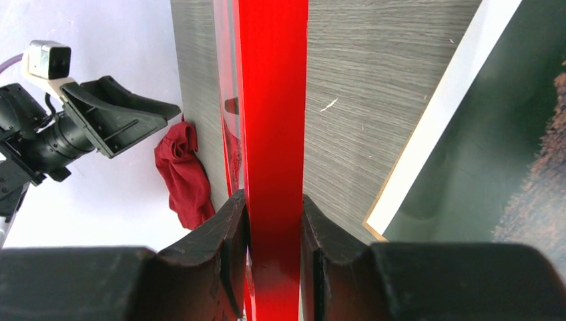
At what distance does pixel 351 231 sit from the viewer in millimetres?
282

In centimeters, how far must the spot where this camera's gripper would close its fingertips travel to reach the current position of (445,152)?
11.8

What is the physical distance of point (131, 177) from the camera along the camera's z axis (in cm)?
70.2

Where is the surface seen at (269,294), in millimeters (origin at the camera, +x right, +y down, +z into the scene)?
(-5, 58, 128)

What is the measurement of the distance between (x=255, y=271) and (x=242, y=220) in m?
0.025

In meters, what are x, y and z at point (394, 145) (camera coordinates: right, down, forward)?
(0.087, -0.014, 0.218)

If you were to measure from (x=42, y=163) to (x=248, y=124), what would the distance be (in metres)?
0.439

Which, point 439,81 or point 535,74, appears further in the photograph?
point 439,81

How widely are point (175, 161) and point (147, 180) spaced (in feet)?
0.570

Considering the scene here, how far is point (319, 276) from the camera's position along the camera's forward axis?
7.3cm

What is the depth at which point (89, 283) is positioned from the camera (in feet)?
0.103

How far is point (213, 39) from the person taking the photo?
41.9cm

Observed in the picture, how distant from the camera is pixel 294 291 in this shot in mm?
128

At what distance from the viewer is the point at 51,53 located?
1.145 feet

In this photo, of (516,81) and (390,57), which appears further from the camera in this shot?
(390,57)

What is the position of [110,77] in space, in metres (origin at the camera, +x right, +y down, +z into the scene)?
(-0.253, -0.129, 0.428)

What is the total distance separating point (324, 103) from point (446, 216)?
0.138 metres

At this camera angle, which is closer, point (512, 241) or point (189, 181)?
point (512, 241)

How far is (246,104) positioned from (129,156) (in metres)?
0.679

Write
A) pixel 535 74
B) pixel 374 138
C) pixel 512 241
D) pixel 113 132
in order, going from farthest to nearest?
pixel 113 132 → pixel 374 138 → pixel 512 241 → pixel 535 74

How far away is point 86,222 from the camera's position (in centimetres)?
67.9

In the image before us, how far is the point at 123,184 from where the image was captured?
0.696m

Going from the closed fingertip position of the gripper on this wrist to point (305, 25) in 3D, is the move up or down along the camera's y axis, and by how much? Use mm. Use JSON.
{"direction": "up", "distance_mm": 58}

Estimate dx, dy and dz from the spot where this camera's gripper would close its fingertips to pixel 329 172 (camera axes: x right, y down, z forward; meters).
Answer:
(0.052, -0.009, 0.137)

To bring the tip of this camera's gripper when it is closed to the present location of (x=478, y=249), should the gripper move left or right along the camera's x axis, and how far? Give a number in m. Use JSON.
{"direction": "right", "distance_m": 0.027}

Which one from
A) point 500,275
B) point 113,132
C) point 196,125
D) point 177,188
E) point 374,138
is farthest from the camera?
point 177,188

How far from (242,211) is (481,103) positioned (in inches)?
5.73
